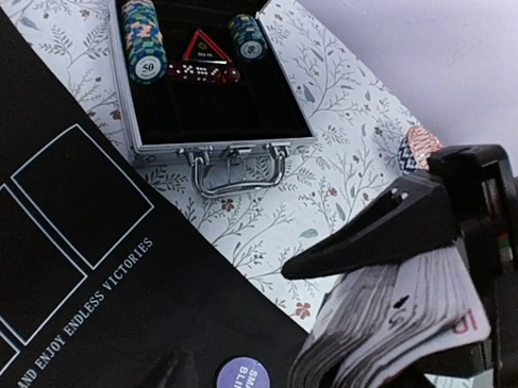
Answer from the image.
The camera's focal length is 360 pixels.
Shift needed to aim at the purple disc at (243, 383), excluding any forward motion?
3.3 cm left and 16.7 cm down
From the fingertips, how far forward (along the gripper axis) is the purple disc at (243, 383)?
~10.1 cm
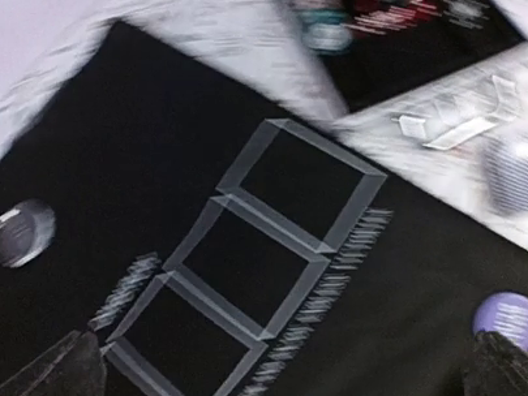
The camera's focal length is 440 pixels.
From the fingertips, how far forward (along the gripper axis) is the purple disc?
~12.7 cm
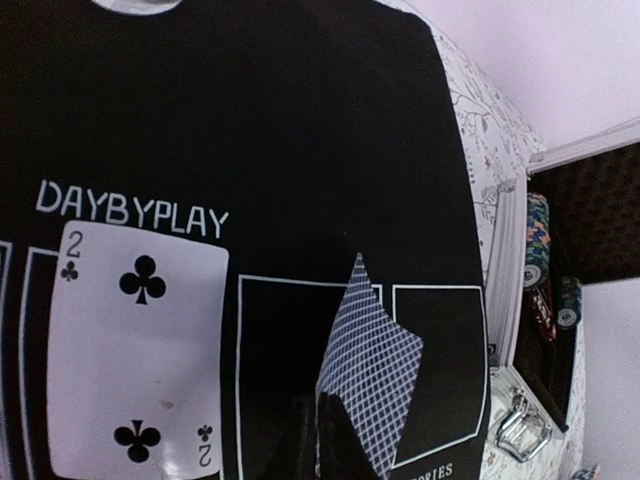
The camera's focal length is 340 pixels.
From the fingertips, how far forward (along the gripper axis) is the blue-diamond-backed playing card?
~1.6 cm
